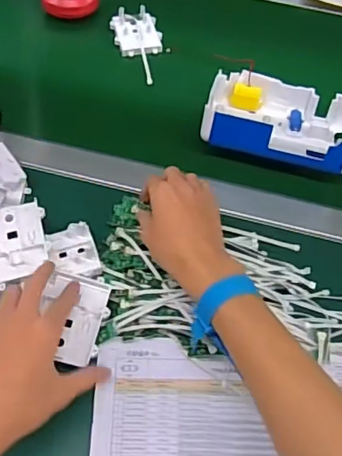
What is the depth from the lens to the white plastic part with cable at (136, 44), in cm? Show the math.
Edge pixels: (120, 7), (151, 85)
Real span across the line of sight ~ 12.5 cm
Span in pixels = sqrt((151 - 120)**2 + (85 - 7)**2) = 84 px
Focal length ~ 520 px
Distance = focal length * real span / span in pixels = 520 * 12.5 / 84 = 77.4 cm
